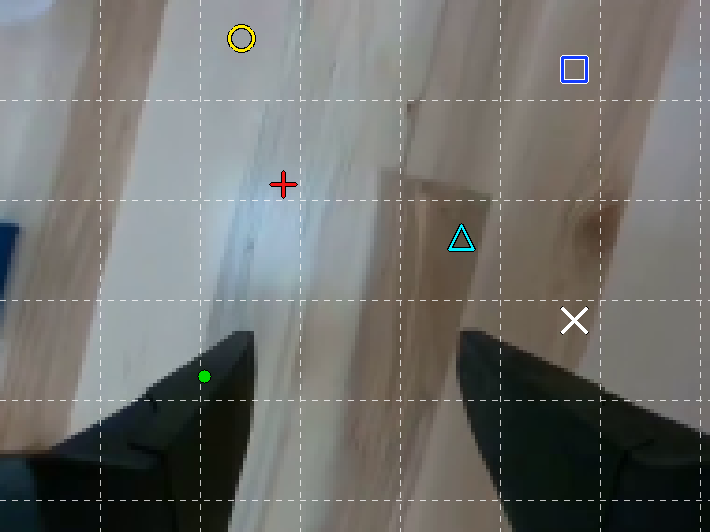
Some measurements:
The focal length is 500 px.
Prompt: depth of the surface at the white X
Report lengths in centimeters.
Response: 17.9 cm

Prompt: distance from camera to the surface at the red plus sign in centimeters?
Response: 17.8 cm

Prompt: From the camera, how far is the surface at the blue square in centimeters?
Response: 17.8 cm

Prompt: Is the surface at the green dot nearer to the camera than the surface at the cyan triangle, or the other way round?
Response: the surface at the green dot

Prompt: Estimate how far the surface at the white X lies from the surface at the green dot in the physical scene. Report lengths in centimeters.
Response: 14.1 cm

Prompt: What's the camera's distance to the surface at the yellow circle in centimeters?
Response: 17.7 cm

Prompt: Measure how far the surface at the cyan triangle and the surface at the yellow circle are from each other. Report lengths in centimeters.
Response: 10.7 cm

